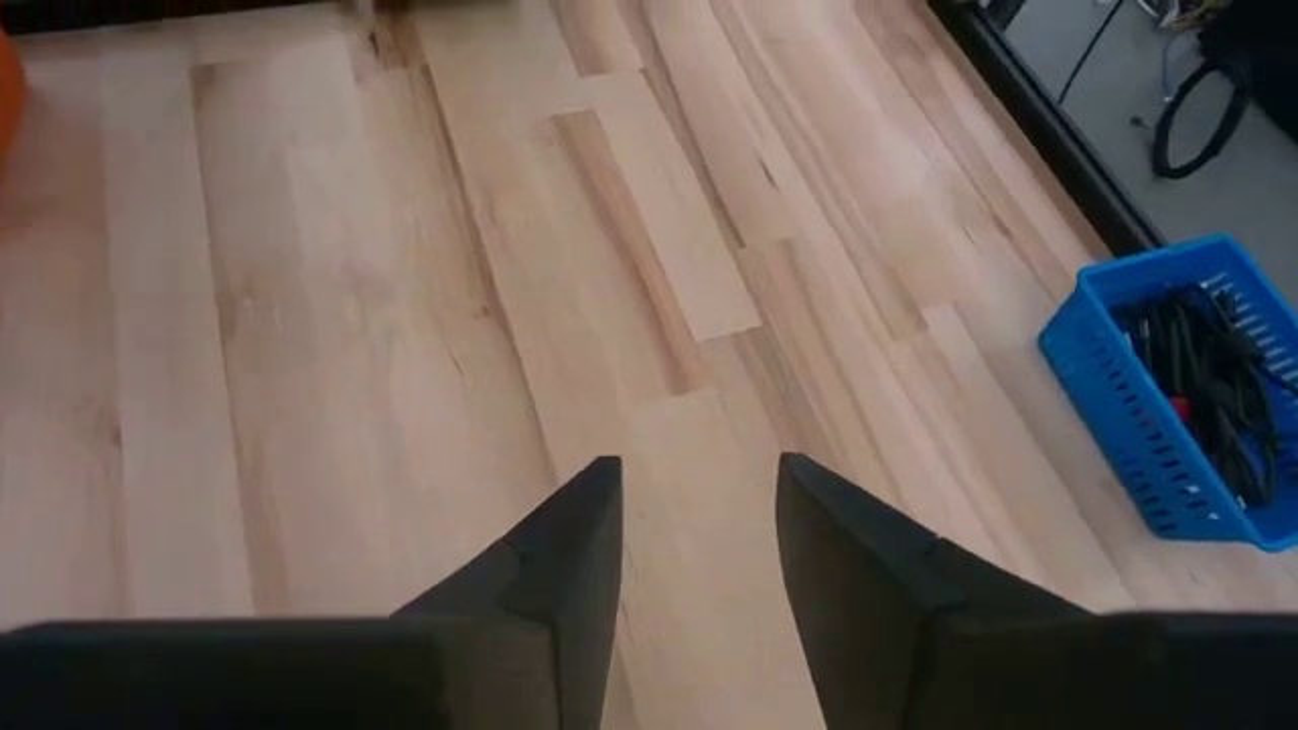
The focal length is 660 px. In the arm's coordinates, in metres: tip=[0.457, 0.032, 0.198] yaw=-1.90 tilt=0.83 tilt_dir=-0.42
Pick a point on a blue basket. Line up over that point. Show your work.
Blue basket: at (1187, 505)
Spot straight below the gripper: (620, 614)
Error right in the picture ≈ 0.274 m
Error up in the picture ≈ 0.051 m
Picture right, in the arm's axes = (cos(yaw), sin(yaw)) = (cos(-1.90), sin(-1.90)) = (-0.323, -0.946)
Picture up, in the arm's axes = (-sin(yaw), cos(yaw)) = (0.946, -0.323)
Move = error right × picture right + error up × picture up = 0.274 × (-0.323, -0.946) + 0.051 × (0.946, -0.323) = (-0.040, -0.276) m
Goal = tip + move = (0.457, 0.032) + (-0.040, -0.276) = (0.417, -0.244) m
Length of the move = √((-0.040)² + (-0.276)²) = 0.279 m
Lined up already (within 0.02 m)? 0.279 ≥ 0.02, so no
